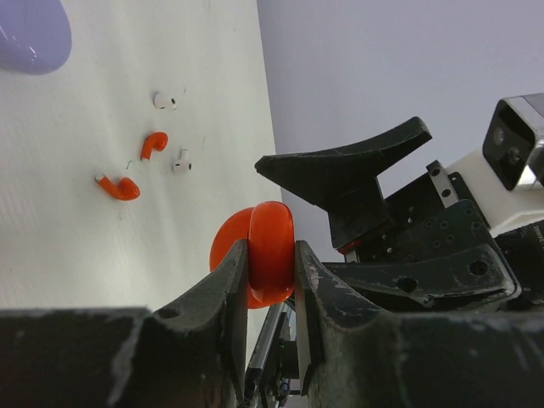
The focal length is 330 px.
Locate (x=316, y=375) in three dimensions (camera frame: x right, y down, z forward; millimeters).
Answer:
(10, 45, 87)

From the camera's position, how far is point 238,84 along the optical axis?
499mm

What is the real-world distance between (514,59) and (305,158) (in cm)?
65.6

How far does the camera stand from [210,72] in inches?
15.43

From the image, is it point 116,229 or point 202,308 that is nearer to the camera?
point 202,308

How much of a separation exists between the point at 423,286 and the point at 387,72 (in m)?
0.634

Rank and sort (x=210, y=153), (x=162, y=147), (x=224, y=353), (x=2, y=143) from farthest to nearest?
1. (x=210, y=153)
2. (x=162, y=147)
3. (x=2, y=143)
4. (x=224, y=353)

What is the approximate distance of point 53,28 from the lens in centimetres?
15.6

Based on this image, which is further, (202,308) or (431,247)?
(431,247)

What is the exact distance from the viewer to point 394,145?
0.229m

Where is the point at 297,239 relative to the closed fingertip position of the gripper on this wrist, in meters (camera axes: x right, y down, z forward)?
(0.055, 0.073, 0.701)

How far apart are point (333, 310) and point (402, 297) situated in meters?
0.103

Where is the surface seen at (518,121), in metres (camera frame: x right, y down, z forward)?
(0.130, -0.044, 0.176)

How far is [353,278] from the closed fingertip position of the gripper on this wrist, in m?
0.050

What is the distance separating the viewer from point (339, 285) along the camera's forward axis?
0.309 ft

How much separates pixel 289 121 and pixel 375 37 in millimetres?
244

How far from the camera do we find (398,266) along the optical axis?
6.72 inches

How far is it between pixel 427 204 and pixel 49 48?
9.23 inches

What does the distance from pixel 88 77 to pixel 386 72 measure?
629 mm

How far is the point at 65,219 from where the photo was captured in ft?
0.586

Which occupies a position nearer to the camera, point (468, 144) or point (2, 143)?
point (2, 143)

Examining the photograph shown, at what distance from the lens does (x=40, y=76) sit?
169mm

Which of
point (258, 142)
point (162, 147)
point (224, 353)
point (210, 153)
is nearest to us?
point (224, 353)

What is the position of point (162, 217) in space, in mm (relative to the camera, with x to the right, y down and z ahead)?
(-95, 12, 274)

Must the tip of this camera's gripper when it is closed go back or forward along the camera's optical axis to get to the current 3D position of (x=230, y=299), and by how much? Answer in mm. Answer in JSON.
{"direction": "back", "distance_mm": 65}

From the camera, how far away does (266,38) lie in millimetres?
711

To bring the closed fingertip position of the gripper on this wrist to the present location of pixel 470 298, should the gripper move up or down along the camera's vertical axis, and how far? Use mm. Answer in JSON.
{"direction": "down", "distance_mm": 27}
